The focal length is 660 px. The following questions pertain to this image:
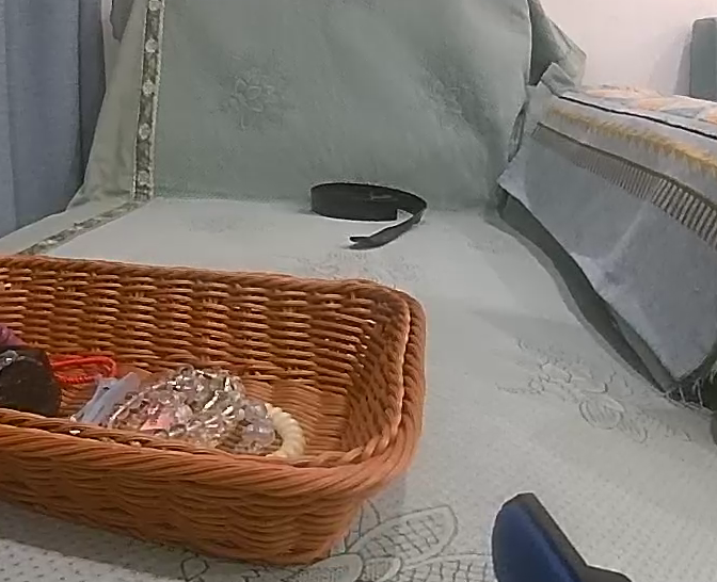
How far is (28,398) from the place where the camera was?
26.2 cm

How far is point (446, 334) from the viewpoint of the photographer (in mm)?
504

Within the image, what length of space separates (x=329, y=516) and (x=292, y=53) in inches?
40.53

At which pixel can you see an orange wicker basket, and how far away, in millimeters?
(137,467), 195 millimeters

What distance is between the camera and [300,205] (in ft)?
3.465

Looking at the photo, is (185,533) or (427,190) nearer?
(185,533)

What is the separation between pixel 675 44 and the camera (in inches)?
49.06

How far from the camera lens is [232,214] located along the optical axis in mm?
946

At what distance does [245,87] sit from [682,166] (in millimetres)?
791

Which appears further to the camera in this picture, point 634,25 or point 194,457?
point 634,25

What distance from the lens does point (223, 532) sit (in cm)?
22.1

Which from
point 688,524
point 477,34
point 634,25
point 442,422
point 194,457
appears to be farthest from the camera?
point 634,25

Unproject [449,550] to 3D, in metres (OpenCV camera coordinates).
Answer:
(0.040, 0.105, 0.255)

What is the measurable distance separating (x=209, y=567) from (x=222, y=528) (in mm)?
26

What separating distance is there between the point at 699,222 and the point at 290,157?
0.762 meters

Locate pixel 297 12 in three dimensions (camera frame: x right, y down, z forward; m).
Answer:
(-0.095, -0.502, 1.106)

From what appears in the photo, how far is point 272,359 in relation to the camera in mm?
365

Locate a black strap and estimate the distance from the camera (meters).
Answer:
(366, 206), 1.011 meters

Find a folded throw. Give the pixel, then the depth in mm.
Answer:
[638,190], 623 mm

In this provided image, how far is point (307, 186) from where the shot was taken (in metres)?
1.116

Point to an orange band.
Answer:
(89, 368)
